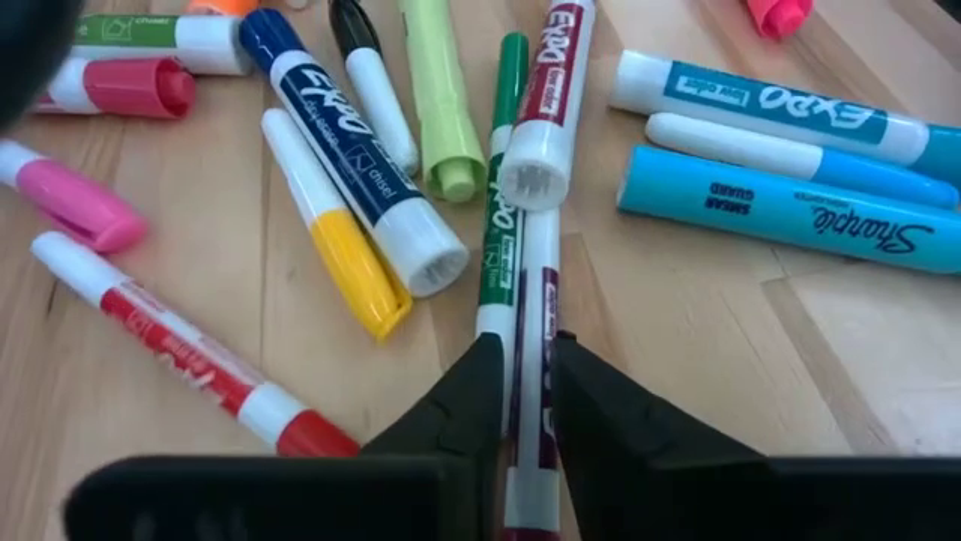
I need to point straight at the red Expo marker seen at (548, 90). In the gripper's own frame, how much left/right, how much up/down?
0.2 in right, 2.2 in up
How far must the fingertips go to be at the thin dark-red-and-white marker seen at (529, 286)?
0.7 in
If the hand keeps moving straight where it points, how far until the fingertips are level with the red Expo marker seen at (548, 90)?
0.9 in
